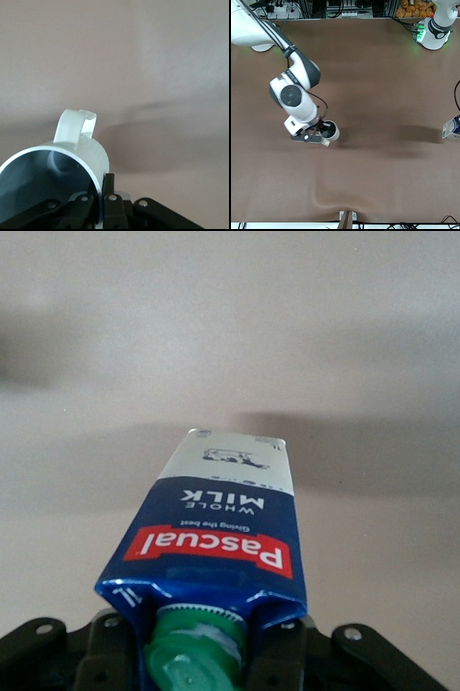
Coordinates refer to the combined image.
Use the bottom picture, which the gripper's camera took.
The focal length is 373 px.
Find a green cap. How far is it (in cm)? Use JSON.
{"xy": [191, 652], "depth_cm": 10.4}
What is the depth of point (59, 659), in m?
0.105
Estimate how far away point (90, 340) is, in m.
0.375
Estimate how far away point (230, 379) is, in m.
0.372
